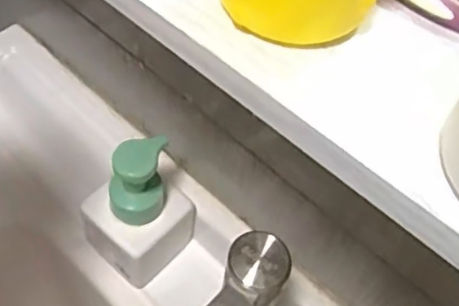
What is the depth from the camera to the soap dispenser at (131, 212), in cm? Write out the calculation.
Edges: (83, 224), (166, 141)
Real span across the view ≈ 10.2 cm
Span in pixels = sqrt((166 - 83)^2 + (224 - 141)^2) = 117 px
Focal length ≈ 610 px
Distance = focal length * real span / span in pixels = 610 * 10.2 / 117 = 53.2 cm
